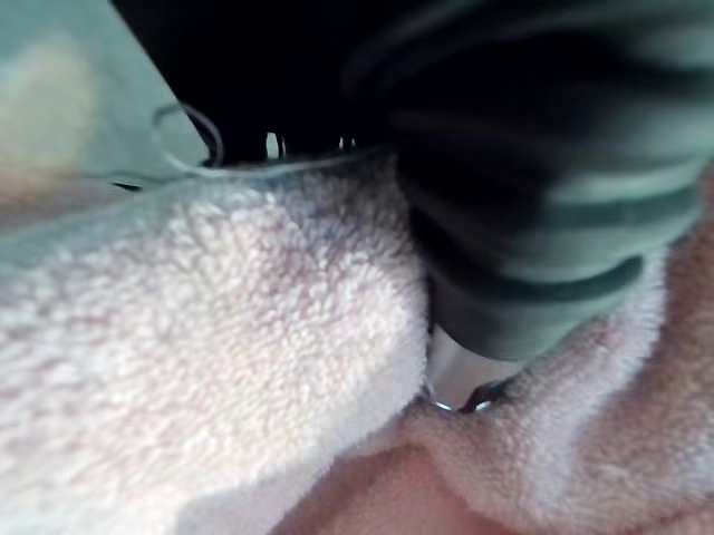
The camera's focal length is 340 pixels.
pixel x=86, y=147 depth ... 100 mm
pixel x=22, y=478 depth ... 58 mm
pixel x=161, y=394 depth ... 68 mm
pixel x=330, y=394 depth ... 71 mm
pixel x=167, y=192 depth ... 65 mm
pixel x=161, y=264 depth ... 67 mm
